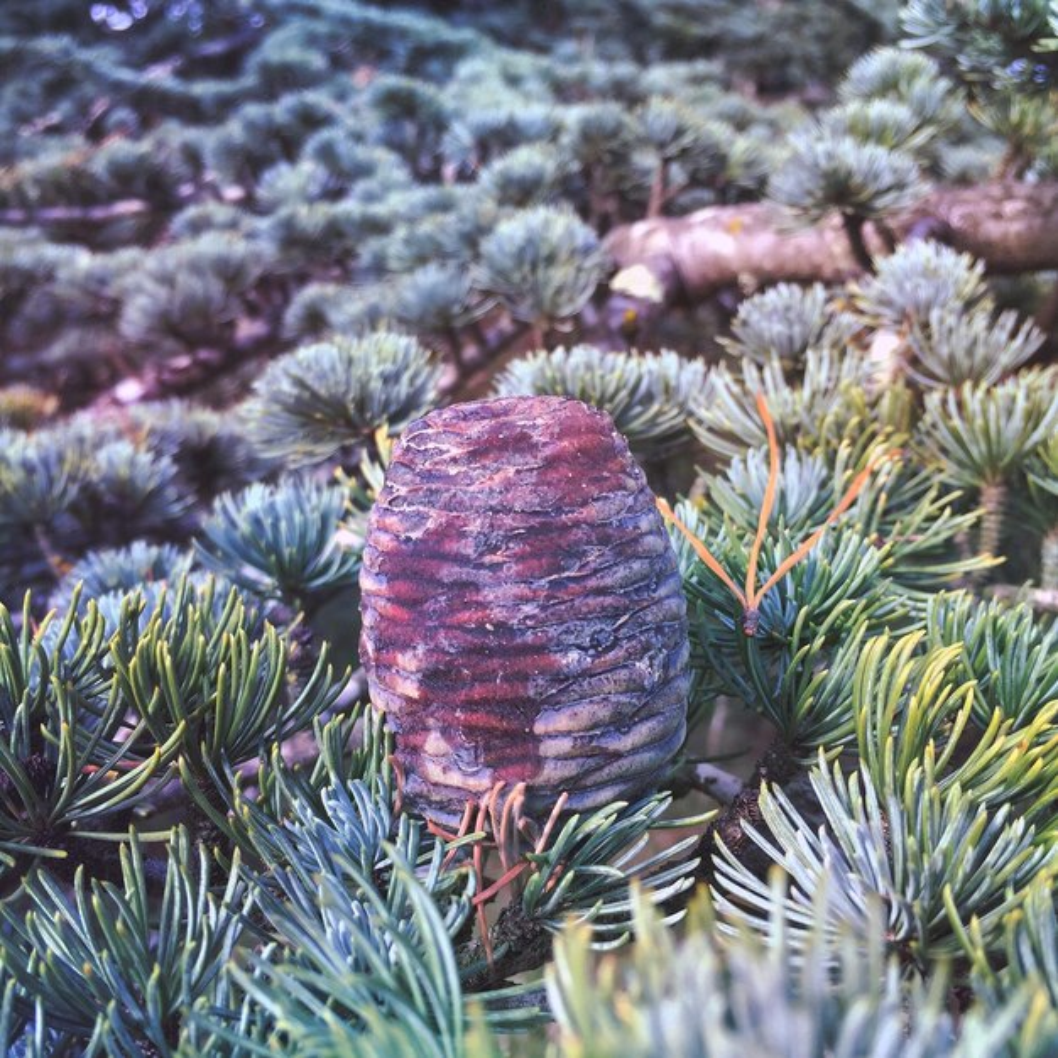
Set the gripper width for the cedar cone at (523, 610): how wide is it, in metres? roughly 0.056 metres
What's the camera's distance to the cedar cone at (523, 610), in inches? roughly 7.8 inches
